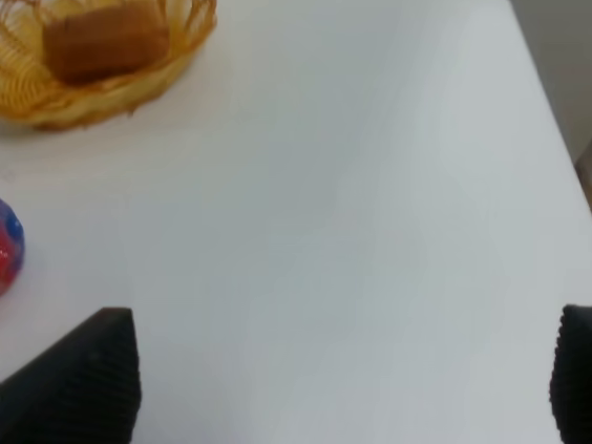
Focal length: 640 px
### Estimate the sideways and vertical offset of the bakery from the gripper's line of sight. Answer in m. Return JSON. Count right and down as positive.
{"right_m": -0.136, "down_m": -0.007}

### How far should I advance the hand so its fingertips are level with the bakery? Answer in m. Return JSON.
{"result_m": 0.310}

